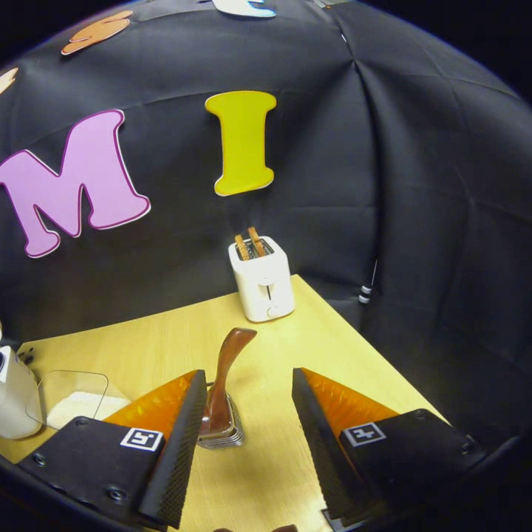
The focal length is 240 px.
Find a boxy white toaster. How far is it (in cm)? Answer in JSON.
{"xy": [264, 280], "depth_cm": 48.0}
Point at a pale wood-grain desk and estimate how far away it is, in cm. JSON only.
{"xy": [178, 346], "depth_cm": 51.8}
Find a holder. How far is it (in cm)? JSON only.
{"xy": [221, 432], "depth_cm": 22.8}
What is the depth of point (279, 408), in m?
0.317
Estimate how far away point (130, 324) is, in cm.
64.1
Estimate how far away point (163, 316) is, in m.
0.650
